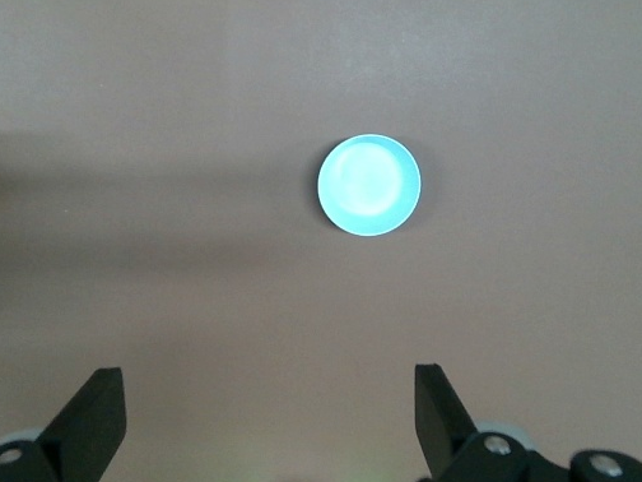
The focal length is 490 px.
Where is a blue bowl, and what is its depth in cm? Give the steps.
Location: (368, 174)
Edges: (368, 134), (368, 235)
Apparent size = 235 - 134 = 101 px
Physical size ≈ 12.2 cm
Depth = focal length * physical size / apparent size = 490 * 12.2 / 101 = 59.2 cm
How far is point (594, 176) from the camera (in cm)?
60.8
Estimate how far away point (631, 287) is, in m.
0.64
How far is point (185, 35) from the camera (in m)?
0.58
